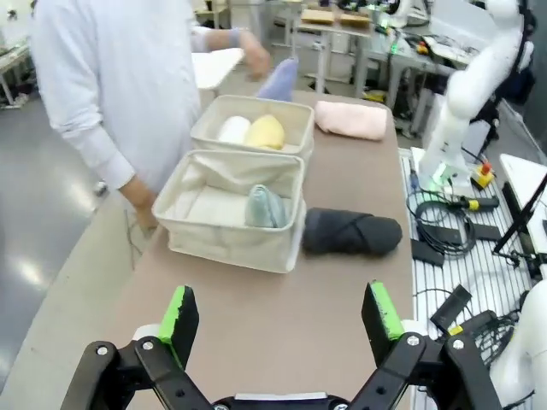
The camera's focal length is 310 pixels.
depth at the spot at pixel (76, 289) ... 149.7 cm
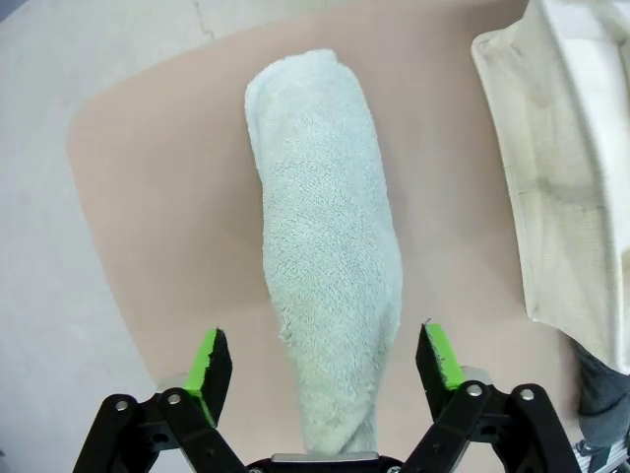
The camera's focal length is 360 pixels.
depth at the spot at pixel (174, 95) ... 26.6 cm
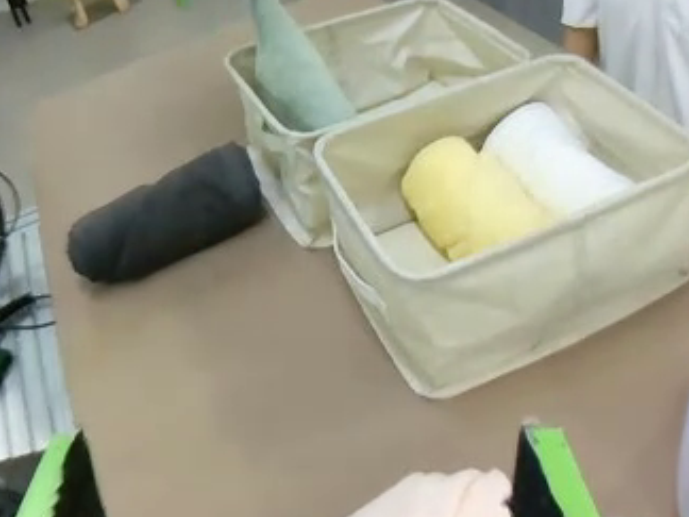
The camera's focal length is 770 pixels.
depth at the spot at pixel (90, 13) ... 363.1 cm
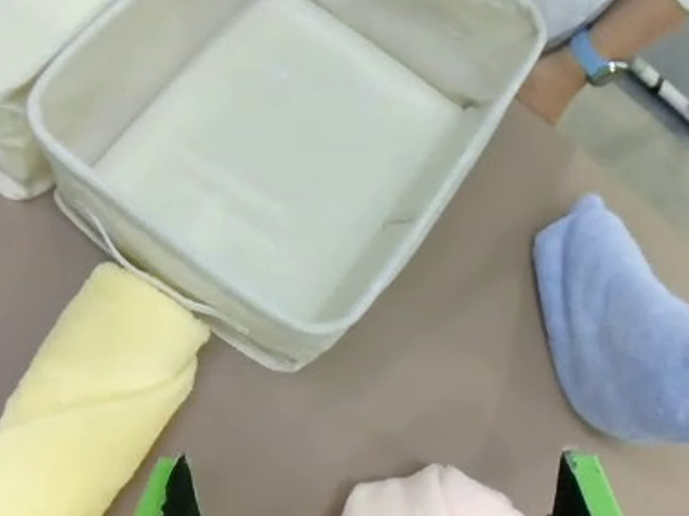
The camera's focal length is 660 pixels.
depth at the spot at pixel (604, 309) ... 44.6 cm
